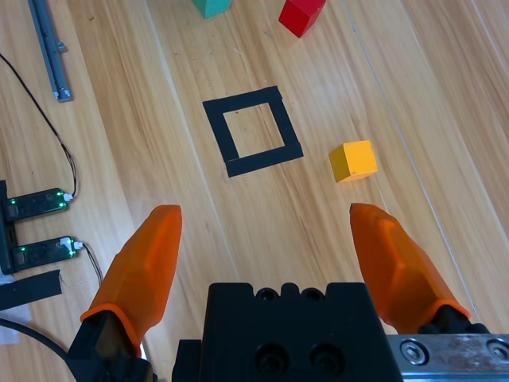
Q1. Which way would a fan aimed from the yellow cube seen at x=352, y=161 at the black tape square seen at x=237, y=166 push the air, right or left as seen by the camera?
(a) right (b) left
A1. (b)

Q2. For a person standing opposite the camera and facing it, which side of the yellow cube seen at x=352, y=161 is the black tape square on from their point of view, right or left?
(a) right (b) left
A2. (a)

